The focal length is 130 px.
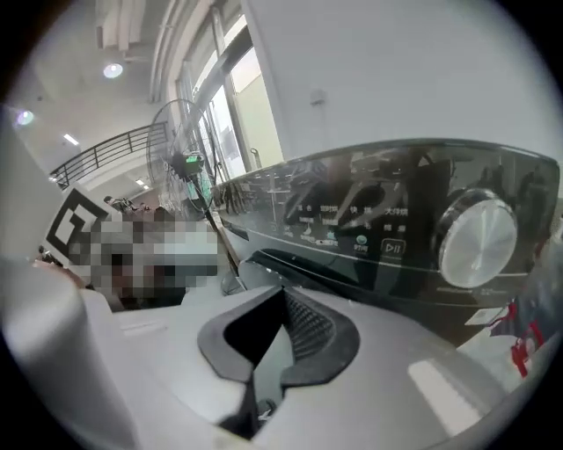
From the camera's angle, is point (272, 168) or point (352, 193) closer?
point (352, 193)

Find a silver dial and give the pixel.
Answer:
[476, 239]

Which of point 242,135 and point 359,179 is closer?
point 359,179

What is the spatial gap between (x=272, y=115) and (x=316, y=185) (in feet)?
3.596

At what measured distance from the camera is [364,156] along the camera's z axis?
0.073 m

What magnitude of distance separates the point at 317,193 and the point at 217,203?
293 millimetres

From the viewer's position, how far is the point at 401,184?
65 millimetres

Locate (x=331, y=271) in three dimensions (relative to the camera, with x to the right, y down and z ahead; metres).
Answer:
(0.052, 0.054, 0.137)

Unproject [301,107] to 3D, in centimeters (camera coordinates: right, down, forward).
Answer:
(11.2, -75.3, 70.2)

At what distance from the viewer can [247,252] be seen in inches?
12.14

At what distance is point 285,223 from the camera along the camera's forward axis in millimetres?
153

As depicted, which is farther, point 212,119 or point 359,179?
point 212,119

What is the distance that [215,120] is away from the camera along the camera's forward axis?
5.846ft

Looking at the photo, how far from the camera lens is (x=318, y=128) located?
2.339 feet

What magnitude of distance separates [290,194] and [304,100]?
0.931m

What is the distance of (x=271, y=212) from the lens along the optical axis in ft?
0.533

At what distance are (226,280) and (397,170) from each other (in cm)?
134.4

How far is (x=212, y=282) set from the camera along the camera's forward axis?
1157 mm
